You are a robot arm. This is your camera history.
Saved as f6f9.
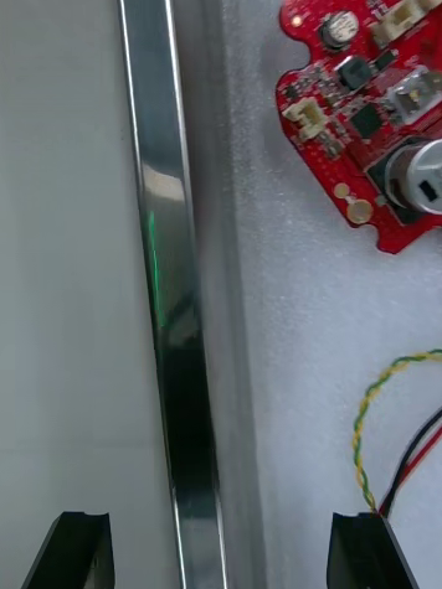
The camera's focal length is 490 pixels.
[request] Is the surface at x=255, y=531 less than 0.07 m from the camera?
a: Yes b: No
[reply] b
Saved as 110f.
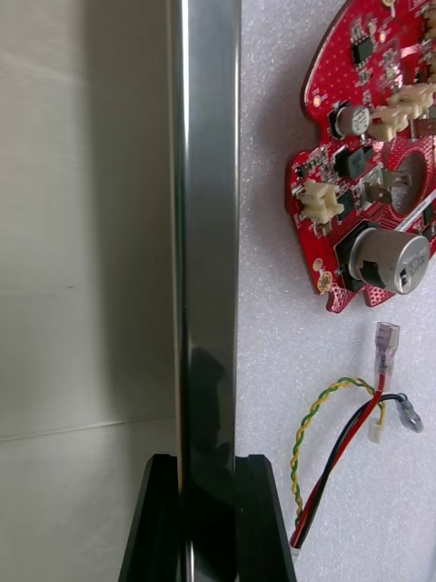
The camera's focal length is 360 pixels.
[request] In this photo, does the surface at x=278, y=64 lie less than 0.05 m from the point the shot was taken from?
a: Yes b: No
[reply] b
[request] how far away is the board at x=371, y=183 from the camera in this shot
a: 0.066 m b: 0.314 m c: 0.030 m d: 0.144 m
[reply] d
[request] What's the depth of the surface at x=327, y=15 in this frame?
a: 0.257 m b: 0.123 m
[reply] b
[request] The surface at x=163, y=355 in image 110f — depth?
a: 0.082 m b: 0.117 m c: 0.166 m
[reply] b
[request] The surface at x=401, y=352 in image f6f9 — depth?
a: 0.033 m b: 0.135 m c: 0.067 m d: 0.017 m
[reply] b
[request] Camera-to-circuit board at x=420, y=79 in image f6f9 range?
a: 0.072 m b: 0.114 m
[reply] b
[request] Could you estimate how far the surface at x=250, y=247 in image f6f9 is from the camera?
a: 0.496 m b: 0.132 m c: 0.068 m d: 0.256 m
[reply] b
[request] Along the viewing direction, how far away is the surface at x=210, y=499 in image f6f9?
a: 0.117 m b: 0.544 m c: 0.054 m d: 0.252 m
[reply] a
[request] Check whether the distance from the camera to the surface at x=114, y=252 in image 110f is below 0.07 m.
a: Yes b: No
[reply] b
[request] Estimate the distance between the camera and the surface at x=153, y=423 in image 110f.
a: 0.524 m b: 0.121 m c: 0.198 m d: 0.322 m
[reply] b
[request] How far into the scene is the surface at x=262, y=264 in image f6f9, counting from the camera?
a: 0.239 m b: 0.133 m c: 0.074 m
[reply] b
